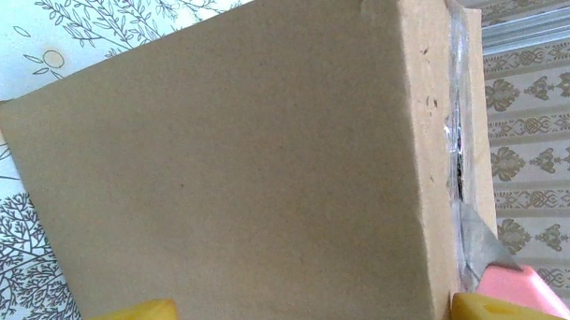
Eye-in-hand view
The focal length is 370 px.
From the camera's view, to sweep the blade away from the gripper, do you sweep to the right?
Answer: yes
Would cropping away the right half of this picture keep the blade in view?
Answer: no
